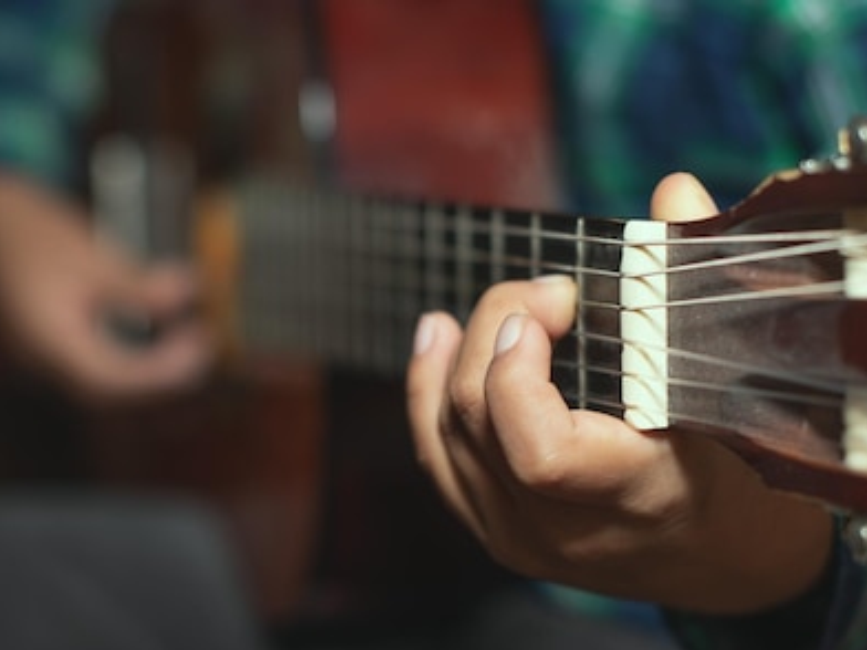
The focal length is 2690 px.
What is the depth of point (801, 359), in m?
0.682
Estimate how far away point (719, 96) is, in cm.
91.1
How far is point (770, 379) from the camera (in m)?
0.690
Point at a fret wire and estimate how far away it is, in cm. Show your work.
Location: (582, 312)
Opposite edges: (580, 217), (582, 405)
Span in pixels = sqrt((582 - 580)^2 + (405 - 217)^2) = 188 px
Physical span ≈ 5.1 cm
Depth = focal length * physical span / span in pixels = 2690 * 5.1 / 188 = 73.0 cm
